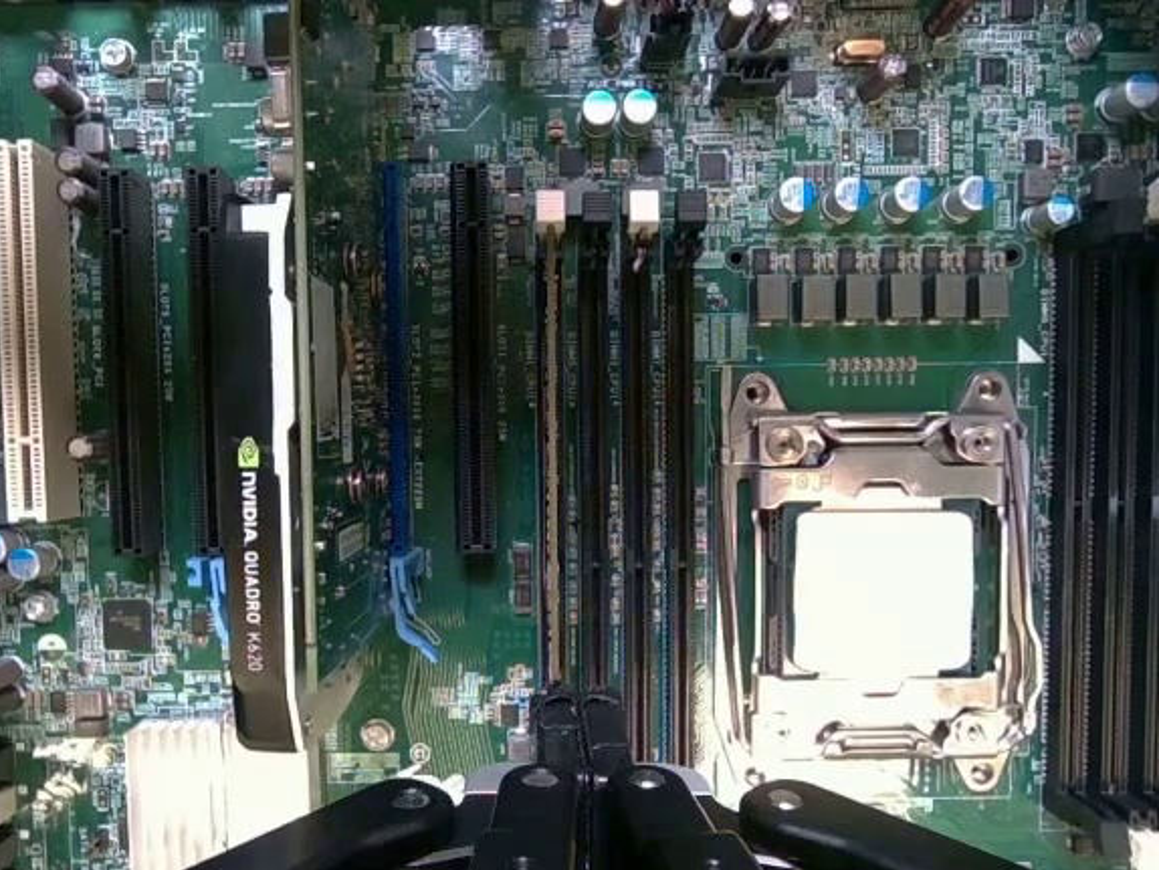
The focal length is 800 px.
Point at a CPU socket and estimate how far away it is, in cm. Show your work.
Location: (885, 586)
Endpoints: (879, 415), (882, 760)
Apparent span = √((882 - 879)² + (760 - 415)²) = 345 px
Real span ≈ 8.4 cm
Depth = focal length × real span / apparent span = 800 × 8.4 / 345 = 19.5 cm
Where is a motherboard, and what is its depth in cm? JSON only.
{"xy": [473, 667], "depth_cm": 19.7}
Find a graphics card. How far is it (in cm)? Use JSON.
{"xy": [261, 548], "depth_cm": 12.4}
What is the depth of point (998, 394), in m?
0.192
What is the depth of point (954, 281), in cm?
18.5
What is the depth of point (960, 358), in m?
0.192
